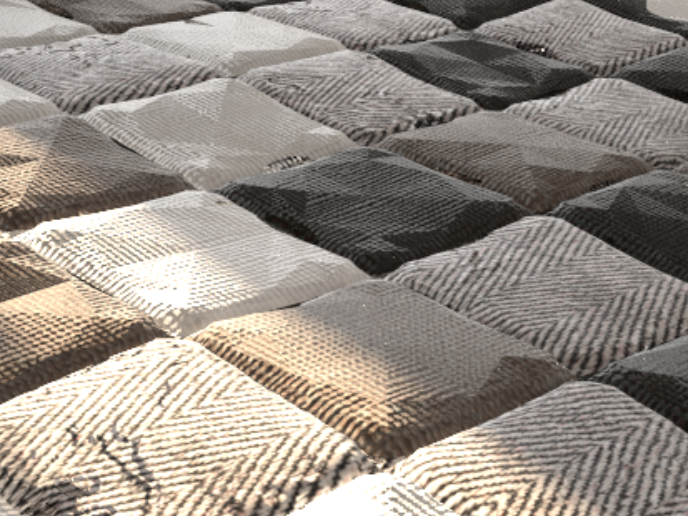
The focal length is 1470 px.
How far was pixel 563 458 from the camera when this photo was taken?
480mm

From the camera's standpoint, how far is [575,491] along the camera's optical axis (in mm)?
464

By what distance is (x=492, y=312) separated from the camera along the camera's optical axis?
1.89ft

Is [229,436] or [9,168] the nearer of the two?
[229,436]

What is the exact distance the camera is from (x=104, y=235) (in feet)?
1.97

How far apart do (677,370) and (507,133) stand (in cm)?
23

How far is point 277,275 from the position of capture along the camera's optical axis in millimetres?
589

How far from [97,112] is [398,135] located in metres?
0.15

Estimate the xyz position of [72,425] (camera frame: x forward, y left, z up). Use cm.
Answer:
(47, 9, -5)

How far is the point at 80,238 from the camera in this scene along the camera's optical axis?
23.4 inches

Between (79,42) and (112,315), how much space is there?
33cm

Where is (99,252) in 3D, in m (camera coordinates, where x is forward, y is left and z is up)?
(0.59, 0.10, 0.00)

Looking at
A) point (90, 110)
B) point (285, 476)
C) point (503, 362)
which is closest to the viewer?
point (285, 476)

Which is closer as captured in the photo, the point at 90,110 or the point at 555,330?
the point at 555,330

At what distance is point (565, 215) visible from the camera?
0.66m

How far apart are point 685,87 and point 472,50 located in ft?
0.42

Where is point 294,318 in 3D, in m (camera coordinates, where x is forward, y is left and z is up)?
(0.55, 0.02, -0.02)

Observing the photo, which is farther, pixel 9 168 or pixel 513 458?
pixel 9 168

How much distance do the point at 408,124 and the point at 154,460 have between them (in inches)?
13.3

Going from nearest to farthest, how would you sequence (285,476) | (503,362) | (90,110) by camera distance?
(285,476), (503,362), (90,110)

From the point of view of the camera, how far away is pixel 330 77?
31.3 inches

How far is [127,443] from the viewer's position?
1.52 feet

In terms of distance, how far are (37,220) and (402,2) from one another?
16.5 inches
